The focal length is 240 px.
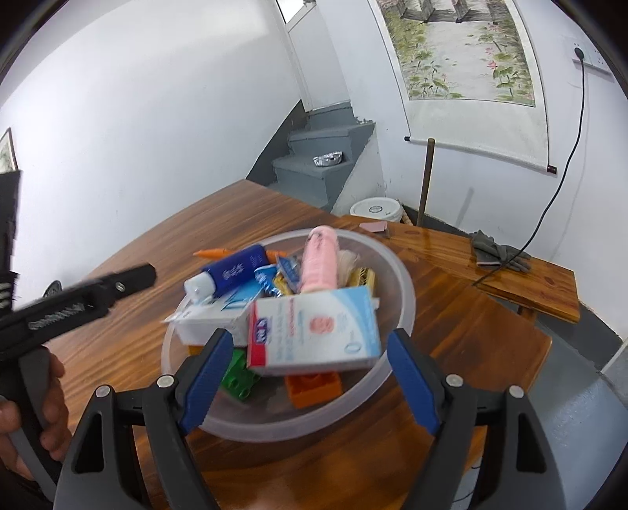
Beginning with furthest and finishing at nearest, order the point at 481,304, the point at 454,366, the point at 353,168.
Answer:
the point at 353,168
the point at 481,304
the point at 454,366

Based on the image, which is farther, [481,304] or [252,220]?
[252,220]

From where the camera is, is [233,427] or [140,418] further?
[233,427]

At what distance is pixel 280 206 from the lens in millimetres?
480

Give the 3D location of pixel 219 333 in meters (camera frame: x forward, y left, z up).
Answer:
(0.103, 0.040, -0.029)

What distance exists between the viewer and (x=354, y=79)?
1120 millimetres

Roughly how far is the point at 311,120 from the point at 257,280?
6.964 ft

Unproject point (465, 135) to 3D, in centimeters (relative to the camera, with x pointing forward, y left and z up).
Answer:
(74.5, -65.8, 56.0)

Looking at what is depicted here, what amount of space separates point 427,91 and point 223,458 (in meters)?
1.274

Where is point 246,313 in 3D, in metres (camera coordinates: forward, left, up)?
(0.167, 0.044, -0.032)

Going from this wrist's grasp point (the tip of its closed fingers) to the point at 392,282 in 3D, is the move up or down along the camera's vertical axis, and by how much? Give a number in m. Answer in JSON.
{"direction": "up", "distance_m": 0.026}

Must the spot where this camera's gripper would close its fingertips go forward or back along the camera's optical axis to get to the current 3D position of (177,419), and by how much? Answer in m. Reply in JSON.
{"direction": "back", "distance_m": 0.072}

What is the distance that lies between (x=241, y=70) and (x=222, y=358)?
2208 millimetres

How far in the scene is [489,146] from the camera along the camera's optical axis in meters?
0.667

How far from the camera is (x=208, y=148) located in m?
1.659

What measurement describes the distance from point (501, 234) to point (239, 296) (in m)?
1.126

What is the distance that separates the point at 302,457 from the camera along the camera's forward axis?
0.121 metres

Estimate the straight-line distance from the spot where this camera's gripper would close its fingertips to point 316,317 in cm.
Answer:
1.3

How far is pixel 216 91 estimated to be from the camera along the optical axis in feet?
4.749

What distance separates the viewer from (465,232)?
3.382 feet

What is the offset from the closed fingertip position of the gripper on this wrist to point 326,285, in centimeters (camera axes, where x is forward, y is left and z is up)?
(3.0, -1.1, 2.6)

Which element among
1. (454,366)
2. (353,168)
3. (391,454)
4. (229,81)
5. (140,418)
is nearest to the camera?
(140,418)

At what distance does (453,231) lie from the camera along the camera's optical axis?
1095 millimetres

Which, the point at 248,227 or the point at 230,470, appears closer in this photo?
the point at 230,470

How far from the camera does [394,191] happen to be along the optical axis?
1386mm

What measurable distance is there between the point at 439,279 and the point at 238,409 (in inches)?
8.27

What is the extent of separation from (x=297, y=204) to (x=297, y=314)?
0.354m
